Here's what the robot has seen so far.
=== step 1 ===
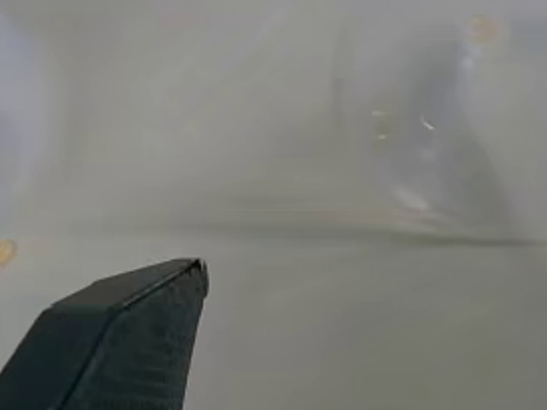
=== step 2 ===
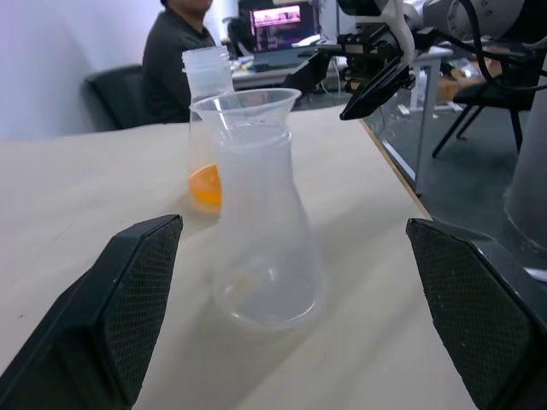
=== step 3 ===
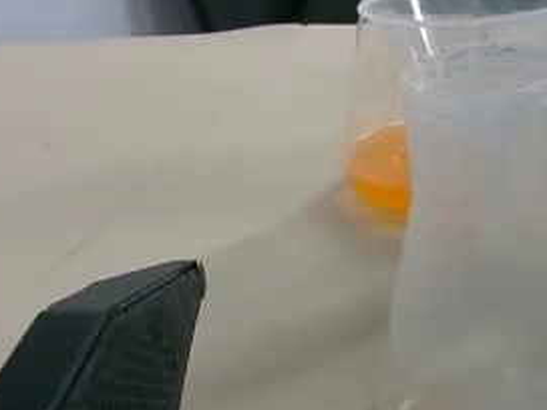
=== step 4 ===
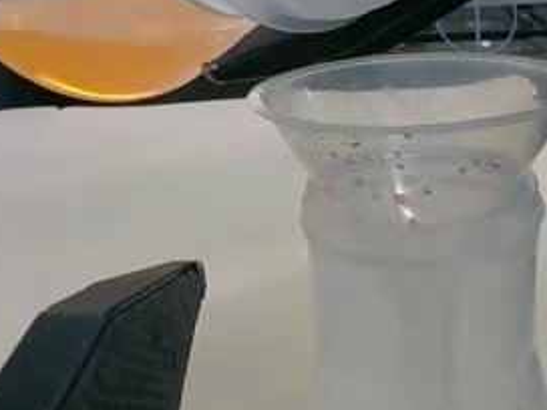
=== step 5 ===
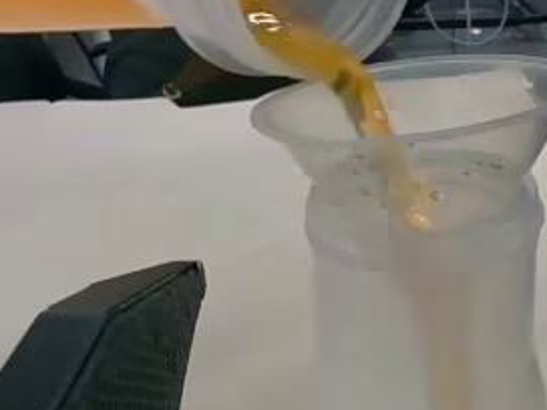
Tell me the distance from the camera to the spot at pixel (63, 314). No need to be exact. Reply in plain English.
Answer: About 8 cm from the camera.
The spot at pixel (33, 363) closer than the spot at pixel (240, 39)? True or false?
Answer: true
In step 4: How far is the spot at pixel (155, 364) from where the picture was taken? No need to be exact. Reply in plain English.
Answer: Close to 8 cm.
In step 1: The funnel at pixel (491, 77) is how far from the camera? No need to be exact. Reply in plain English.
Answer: That's 20 cm.
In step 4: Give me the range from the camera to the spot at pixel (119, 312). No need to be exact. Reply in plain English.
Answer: The spot at pixel (119, 312) sits about 8 cm away.
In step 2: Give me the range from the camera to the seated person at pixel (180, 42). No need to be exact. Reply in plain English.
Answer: Looks like 90 cm.
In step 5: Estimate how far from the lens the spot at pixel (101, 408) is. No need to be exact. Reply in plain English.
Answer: Roughly 7 cm from the viewpoint.
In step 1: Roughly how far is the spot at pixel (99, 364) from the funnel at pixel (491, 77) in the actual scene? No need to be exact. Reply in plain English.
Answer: About 15 cm, straight-line.
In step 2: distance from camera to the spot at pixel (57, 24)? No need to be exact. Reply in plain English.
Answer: About 84 cm from the camera.
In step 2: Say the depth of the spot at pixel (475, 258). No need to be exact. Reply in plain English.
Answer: That's 7 cm.
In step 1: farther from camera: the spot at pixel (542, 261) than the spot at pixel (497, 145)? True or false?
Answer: false
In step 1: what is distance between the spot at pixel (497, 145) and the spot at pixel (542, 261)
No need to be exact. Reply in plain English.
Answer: They're about 4 cm apart.
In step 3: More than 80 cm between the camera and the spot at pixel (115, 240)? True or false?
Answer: false
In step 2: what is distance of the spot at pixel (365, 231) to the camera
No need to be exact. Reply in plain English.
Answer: About 32 cm.
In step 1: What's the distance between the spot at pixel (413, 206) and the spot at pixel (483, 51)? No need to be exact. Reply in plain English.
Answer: Looks like 6 cm.
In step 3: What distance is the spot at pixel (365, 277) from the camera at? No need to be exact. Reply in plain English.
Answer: Close to 36 cm.
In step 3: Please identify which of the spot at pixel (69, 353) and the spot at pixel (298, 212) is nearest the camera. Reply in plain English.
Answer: the spot at pixel (69, 353)
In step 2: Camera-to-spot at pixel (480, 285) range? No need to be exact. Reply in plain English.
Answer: Somewhere near 7 cm.
